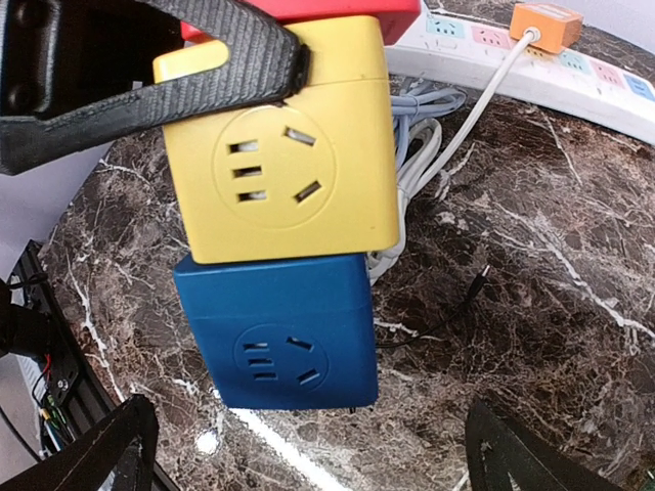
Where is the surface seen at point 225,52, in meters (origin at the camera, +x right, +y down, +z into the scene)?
(-0.021, -0.044, 0.070)

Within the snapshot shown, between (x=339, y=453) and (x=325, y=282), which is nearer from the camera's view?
(x=325, y=282)

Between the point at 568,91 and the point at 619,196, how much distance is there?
4.06 inches

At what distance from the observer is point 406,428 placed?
22.2 cm

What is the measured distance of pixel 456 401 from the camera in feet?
0.716

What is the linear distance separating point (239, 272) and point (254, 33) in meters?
0.061

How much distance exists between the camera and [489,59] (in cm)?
23.0

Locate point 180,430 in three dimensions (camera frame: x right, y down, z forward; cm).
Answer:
(-12.3, 16.5, 26.9)

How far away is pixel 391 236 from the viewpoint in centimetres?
8.8

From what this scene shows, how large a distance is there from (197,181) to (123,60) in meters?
0.059

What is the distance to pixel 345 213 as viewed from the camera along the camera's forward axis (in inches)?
3.38

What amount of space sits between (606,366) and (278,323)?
251 millimetres

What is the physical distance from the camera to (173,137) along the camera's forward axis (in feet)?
0.266

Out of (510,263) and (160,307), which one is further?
(160,307)

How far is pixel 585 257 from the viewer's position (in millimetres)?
223

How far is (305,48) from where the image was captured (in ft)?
0.226
